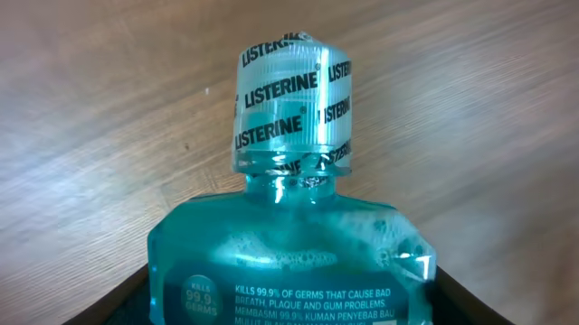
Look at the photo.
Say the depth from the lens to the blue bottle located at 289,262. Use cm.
Depth: 5.9 centimeters.
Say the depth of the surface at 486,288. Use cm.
Depth: 27.1 centimeters.
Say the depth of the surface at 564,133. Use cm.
Depth: 27.6 centimeters.
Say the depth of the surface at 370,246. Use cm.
Depth: 6.2 centimeters.
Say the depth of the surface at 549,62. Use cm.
Depth: 26.8 centimeters.
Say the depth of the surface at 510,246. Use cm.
Depth: 27.3 centimeters.
